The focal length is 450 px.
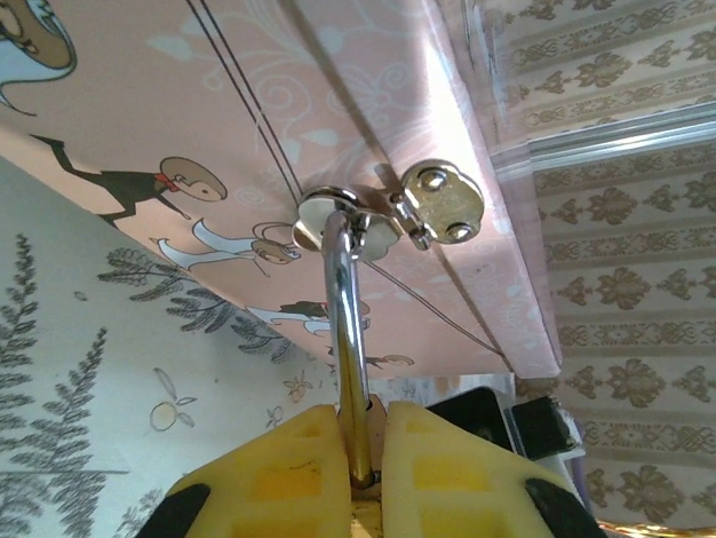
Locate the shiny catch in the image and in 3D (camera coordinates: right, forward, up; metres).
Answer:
[334, 212], at (-0.004, 0.083, 0.011)

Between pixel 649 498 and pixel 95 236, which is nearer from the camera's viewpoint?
pixel 95 236

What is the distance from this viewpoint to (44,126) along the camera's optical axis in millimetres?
80

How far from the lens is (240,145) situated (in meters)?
0.078

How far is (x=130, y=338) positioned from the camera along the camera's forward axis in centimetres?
11.8

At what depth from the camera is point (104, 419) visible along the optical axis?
0.360ft

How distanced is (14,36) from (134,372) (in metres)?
0.082

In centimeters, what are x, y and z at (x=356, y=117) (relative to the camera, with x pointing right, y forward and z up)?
(0.0, 6.8, 2.3)

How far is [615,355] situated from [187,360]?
0.678 m

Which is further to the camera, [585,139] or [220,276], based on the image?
[585,139]

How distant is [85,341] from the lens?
0.107 meters

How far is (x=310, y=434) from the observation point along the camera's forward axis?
0.262 feet

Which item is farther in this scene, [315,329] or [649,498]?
[649,498]

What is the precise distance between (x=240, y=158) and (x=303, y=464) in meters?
0.054

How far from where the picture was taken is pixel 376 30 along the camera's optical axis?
0.184 feet

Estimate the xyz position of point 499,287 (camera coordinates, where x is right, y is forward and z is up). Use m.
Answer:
(0.034, 0.107, -0.004)

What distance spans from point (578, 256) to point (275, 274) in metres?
0.712

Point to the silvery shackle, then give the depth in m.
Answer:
(347, 325), 0.075 m

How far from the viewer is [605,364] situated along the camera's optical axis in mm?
651
